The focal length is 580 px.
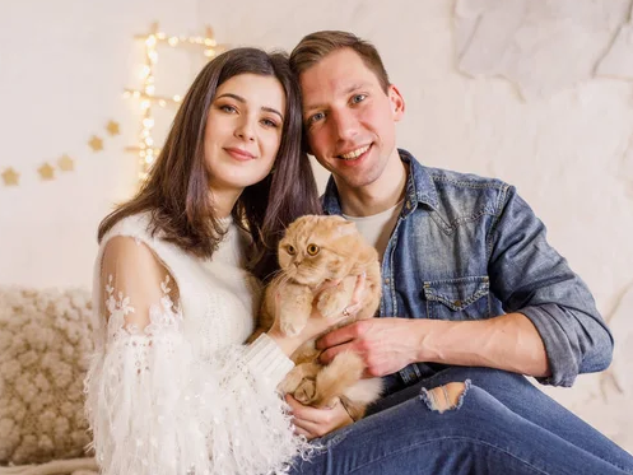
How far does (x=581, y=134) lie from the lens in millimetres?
2365

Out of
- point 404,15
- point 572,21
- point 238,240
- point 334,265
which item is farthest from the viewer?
point 404,15

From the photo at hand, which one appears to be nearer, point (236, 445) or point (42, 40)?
point (236, 445)

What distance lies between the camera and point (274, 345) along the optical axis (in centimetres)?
123

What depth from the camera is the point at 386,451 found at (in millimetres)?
1141

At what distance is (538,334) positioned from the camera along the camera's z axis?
1.36 m

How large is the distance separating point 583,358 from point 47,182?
8.12 feet

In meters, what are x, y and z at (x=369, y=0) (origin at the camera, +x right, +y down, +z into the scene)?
(0.26, -1.17, 2.89)

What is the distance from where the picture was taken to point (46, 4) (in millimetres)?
2807

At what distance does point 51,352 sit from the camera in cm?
172

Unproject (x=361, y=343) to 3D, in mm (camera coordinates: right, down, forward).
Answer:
(100, 238, 1318)

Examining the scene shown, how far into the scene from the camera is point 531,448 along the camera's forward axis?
3.60 ft

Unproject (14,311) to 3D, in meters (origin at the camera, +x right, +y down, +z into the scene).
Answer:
(-0.89, 0.22, 1.72)

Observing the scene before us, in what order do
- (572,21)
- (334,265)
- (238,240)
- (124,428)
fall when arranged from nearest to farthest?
(124,428) < (334,265) < (238,240) < (572,21)

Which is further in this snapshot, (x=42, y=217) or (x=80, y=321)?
(x=42, y=217)

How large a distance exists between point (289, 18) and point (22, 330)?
7.25ft

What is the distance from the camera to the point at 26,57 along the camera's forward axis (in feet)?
8.97

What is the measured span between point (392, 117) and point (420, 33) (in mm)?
1217

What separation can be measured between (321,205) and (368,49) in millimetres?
476

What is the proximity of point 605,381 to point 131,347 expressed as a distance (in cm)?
201

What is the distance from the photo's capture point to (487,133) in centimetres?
258

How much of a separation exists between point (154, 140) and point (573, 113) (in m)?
2.20
